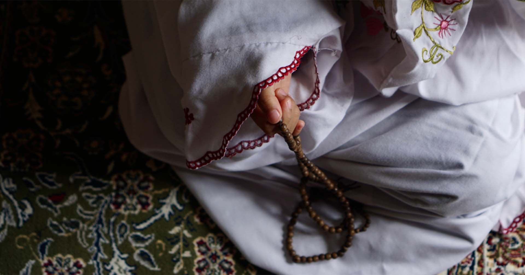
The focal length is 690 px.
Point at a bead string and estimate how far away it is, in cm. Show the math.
Location: (306, 203)
Edges: (281, 120), (338, 256)
Size in pixels = sqrt((338 - 281)**2 + (256 - 120)**2) = 147 px
Physical size ~ 21.0 cm
Depth = focal length * physical size / size in pixels = 690 * 21.0 / 147 = 98.6 cm
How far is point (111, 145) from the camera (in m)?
1.09
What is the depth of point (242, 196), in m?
1.03
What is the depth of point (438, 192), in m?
0.89
